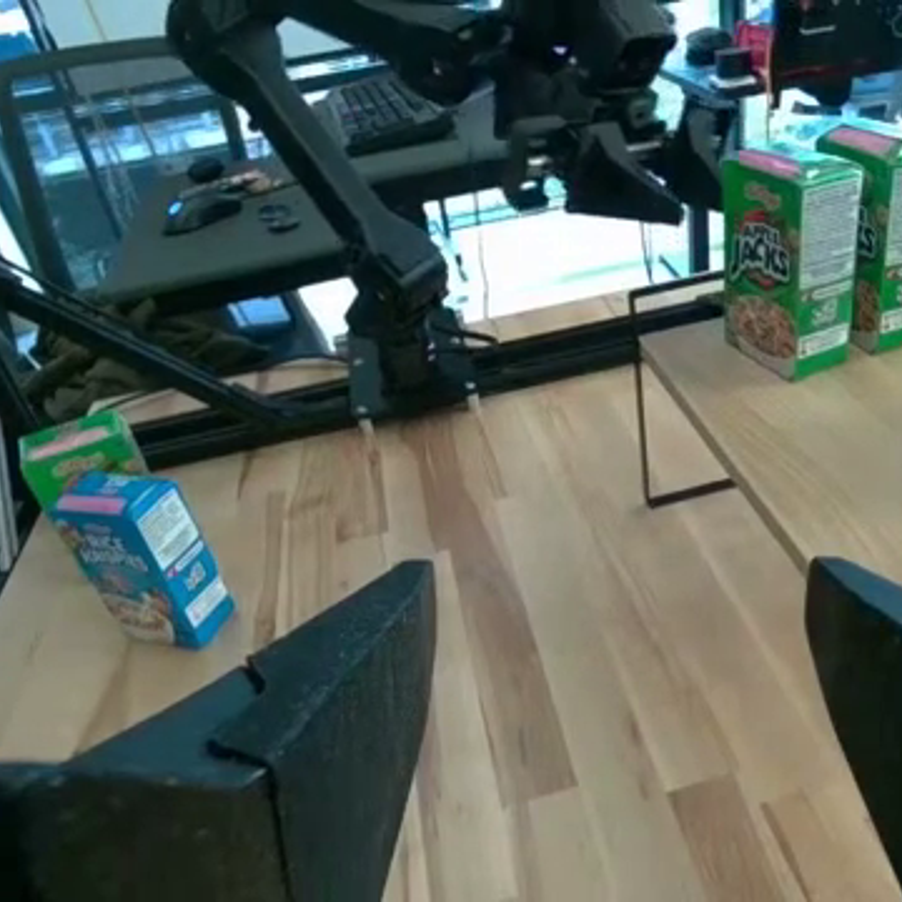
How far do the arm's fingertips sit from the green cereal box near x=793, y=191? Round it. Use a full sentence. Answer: The Euclidean distance from the gripper fingertips to the green cereal box near x=793, y=191 is 15 inches.
